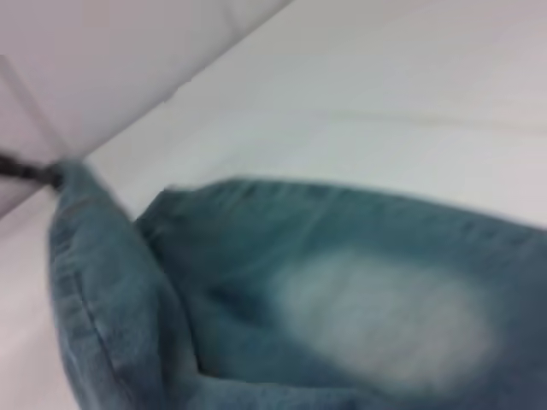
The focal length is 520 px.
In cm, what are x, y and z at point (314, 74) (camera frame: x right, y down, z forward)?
(5.1, -18.7, 73.6)

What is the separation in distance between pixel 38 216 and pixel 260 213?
1.401 feet

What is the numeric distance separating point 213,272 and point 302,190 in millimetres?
119

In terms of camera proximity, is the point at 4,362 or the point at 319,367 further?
the point at 4,362

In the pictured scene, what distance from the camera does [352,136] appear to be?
1.812 ft

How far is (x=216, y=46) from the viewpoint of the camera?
37.81 inches

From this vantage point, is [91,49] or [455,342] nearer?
[455,342]

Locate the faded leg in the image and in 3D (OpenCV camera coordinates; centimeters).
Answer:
(375, 315), at (6.4, 7.2, 34.3)

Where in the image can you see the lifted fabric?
[112, 282]

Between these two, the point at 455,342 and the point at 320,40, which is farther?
the point at 320,40

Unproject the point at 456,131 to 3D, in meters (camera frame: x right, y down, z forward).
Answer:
(0.162, -0.069, 0.474)

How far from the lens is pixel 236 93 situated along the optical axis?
82.2 centimetres

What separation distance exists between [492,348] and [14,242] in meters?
0.65

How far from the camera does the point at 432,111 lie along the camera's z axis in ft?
1.70

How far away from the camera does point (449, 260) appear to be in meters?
0.35

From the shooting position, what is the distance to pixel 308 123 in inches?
24.55

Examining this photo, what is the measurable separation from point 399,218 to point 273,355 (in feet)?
0.48

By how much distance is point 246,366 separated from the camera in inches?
13.69

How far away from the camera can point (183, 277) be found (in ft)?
1.49
